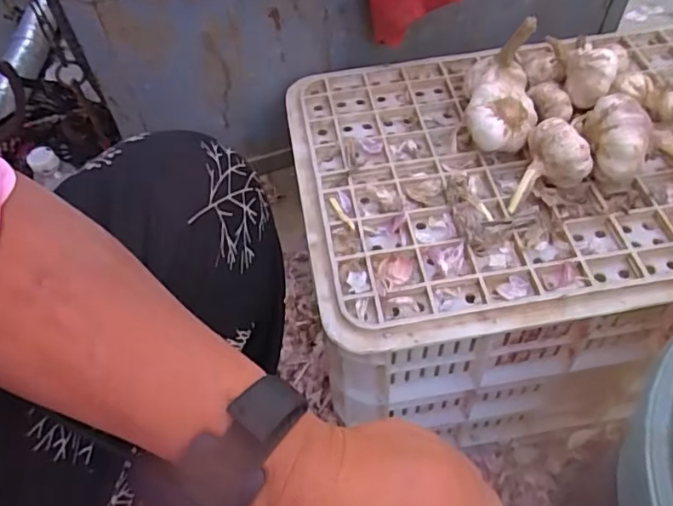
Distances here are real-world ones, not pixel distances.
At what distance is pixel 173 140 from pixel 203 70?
0.275 m

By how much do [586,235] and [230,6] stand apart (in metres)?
0.400

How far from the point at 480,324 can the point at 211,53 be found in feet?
1.277

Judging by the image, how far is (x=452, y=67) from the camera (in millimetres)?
622

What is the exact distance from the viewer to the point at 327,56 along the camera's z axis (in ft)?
2.088

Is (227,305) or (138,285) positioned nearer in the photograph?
(138,285)

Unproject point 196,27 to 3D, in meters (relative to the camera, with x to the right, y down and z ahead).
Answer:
(-0.140, -0.225, 0.566)

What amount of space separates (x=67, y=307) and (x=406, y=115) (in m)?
0.418

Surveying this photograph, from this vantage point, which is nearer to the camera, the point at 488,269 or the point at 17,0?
the point at 488,269

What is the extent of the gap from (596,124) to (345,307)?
268 mm

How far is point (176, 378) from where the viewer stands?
24.9 cm

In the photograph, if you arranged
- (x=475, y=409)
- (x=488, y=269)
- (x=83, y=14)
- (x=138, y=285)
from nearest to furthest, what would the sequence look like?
(x=138, y=285) → (x=488, y=269) → (x=83, y=14) → (x=475, y=409)

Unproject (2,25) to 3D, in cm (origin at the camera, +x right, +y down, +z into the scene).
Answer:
(-67.8, -46.1, 115.5)

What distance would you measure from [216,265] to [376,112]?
0.309 metres

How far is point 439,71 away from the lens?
2.029ft

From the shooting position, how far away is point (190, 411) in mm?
244

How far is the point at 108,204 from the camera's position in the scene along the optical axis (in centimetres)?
33.4

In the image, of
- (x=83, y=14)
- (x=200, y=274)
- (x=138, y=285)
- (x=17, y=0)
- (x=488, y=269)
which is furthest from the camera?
(x=17, y=0)

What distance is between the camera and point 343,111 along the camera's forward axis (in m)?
0.590

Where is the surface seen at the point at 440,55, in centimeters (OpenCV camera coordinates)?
(11.7, -22.2, 63.6)

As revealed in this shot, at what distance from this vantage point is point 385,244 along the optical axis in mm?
491

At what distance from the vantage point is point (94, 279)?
0.261m

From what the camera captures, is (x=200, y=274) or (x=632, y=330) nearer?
(x=200, y=274)
